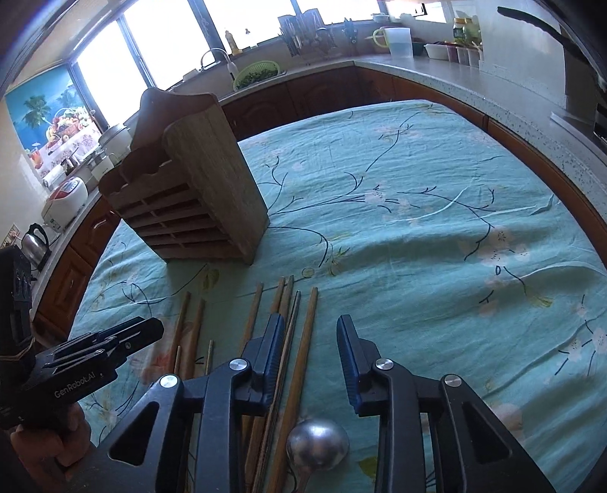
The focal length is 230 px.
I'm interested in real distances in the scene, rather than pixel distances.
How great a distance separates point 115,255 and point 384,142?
491mm

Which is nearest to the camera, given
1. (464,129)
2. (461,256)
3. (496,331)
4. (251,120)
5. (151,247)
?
(496,331)

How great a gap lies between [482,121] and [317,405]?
45.1 cm

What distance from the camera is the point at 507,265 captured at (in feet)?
0.419

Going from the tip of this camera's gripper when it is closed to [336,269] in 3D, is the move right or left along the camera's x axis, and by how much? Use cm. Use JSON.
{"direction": "right", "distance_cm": 2.0}

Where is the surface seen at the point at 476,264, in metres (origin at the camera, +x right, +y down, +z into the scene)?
(0.123, 0.003, 0.139)

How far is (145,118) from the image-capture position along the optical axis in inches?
6.12

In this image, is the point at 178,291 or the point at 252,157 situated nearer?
the point at 178,291

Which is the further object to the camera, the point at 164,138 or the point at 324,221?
the point at 324,221

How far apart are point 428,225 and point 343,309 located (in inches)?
3.86

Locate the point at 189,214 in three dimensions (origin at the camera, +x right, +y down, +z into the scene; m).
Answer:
(-0.095, -0.036, 0.168)

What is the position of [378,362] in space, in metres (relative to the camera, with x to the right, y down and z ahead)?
(0.027, 0.038, 0.079)

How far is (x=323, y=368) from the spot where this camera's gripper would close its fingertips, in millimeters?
32

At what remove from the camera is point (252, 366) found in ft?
0.259

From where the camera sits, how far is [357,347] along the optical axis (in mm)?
88

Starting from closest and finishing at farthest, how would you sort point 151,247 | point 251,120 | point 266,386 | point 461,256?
1. point 266,386
2. point 461,256
3. point 151,247
4. point 251,120

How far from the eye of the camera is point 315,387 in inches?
5.03

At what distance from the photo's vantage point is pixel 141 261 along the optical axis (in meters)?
0.276

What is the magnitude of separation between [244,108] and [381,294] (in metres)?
1.195

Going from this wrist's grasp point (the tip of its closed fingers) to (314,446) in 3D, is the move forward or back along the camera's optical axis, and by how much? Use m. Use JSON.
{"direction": "back", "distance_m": 0.029}

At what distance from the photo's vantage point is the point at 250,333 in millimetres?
163

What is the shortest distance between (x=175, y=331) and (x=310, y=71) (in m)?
1.175

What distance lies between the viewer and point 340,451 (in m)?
0.095

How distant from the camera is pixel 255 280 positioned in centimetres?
19.4

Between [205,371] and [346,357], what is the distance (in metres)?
0.123

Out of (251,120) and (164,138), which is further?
(251,120)

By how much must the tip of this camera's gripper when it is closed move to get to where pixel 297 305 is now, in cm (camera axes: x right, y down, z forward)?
(-0.9, -0.4, 3.8)
